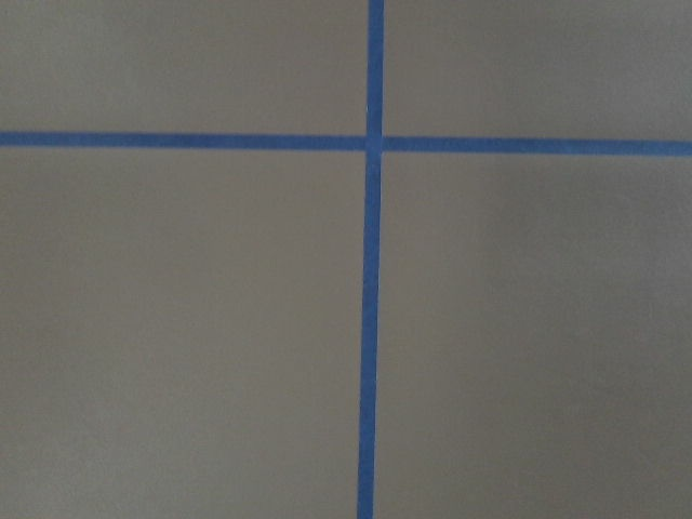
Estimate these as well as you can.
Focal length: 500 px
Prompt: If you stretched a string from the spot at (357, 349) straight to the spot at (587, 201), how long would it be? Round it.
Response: Measured in 3D, the distance from the spot at (357, 349) to the spot at (587, 201) is 17 cm.

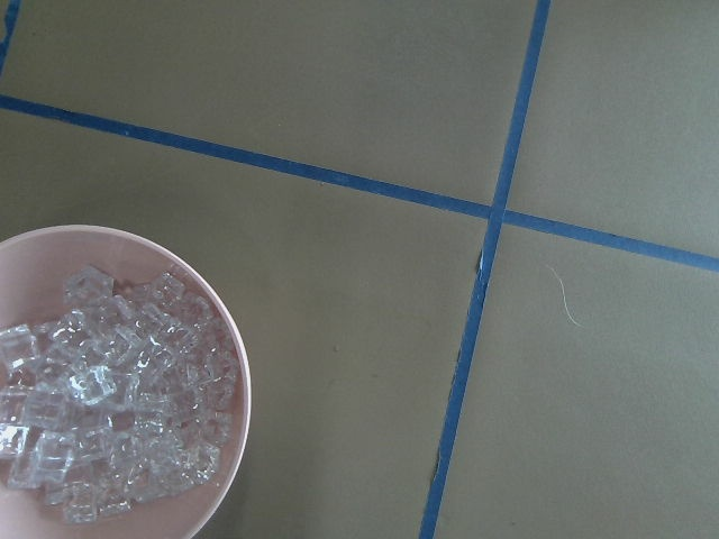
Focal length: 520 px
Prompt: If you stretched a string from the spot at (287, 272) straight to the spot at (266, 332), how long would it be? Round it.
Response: Measured in 3D, the distance from the spot at (287, 272) to the spot at (266, 332) is 5 cm.

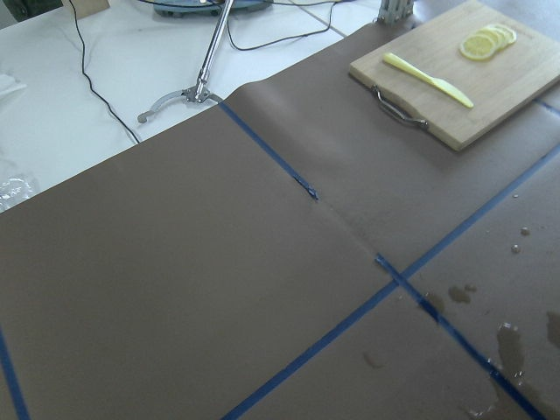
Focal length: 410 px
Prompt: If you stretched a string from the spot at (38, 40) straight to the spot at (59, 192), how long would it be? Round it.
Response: Measured in 3D, the distance from the spot at (38, 40) to the spot at (59, 192) is 62 cm.

